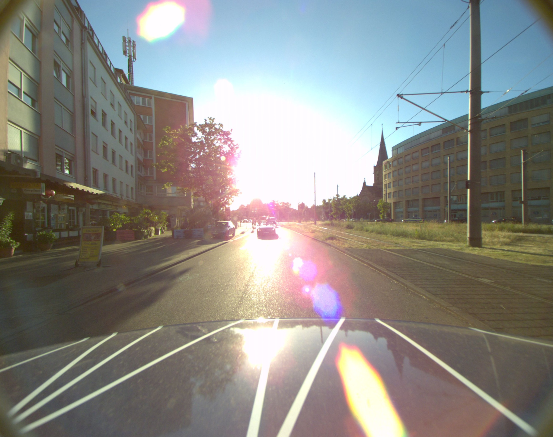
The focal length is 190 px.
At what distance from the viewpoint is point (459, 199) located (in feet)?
167

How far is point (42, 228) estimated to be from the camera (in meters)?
10.6

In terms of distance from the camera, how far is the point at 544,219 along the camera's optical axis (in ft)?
123

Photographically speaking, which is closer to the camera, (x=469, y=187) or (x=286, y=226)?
(x=469, y=187)

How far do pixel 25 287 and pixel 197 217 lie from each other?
38.1ft

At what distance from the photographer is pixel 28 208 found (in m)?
9.89

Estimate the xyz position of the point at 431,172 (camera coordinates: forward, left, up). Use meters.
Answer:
(52.84, -41.99, 13.21)

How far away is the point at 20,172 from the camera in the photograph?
798cm

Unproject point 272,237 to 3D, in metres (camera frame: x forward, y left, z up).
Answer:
(17.41, 0.43, -1.52)

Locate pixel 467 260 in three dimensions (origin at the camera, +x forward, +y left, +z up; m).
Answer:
(7.06, -6.91, -1.44)

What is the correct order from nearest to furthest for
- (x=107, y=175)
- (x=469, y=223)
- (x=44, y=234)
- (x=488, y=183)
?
1. (x=469, y=223)
2. (x=44, y=234)
3. (x=107, y=175)
4. (x=488, y=183)

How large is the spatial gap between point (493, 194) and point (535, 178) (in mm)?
6149

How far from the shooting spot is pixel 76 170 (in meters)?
13.9

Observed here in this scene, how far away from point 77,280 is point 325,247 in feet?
32.8

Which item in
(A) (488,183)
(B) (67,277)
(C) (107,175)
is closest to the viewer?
(B) (67,277)

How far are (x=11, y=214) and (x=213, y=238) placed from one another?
35.1 ft

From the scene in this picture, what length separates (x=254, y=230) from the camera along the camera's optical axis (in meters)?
30.6

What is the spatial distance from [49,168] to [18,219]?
11.8 feet

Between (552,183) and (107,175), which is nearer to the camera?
(107,175)

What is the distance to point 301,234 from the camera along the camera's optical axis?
59.0 feet

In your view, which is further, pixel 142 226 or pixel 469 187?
pixel 142 226

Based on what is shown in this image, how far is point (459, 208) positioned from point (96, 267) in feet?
216

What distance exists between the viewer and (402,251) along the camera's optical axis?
925 centimetres
